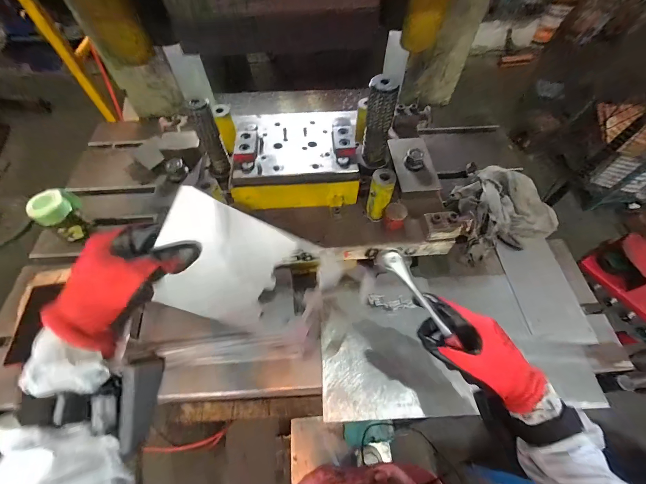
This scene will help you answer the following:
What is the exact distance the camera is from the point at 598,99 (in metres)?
2.02

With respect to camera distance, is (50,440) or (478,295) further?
(478,295)

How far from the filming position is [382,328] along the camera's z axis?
579 mm

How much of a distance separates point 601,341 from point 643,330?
1.788 ft

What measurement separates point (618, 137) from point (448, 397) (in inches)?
52.47

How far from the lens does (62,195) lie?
63.1 cm

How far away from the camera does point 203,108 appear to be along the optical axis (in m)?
0.47

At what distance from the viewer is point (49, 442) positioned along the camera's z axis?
210mm

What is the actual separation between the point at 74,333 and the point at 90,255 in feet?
0.20

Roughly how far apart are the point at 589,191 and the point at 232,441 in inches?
112.13

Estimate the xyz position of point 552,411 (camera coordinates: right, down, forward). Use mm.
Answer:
(242, 179, 306)

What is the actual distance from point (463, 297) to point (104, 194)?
0.89 meters

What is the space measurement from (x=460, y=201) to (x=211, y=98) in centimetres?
102.5

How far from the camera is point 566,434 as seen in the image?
30.3 centimetres

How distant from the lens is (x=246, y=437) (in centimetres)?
127.7

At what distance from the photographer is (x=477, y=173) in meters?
0.78

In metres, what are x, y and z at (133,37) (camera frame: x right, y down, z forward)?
(-0.189, -0.204, 0.289)

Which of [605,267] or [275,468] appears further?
[275,468]

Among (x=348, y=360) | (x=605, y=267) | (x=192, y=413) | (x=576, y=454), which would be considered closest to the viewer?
(x=576, y=454)

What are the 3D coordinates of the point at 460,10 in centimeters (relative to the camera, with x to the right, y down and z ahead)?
(35.1, -59.1, 73.6)

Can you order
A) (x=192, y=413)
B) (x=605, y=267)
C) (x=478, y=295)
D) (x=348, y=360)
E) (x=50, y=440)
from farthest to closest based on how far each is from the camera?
(x=192, y=413), (x=605, y=267), (x=478, y=295), (x=348, y=360), (x=50, y=440)

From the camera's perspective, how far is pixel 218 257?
0.30 meters
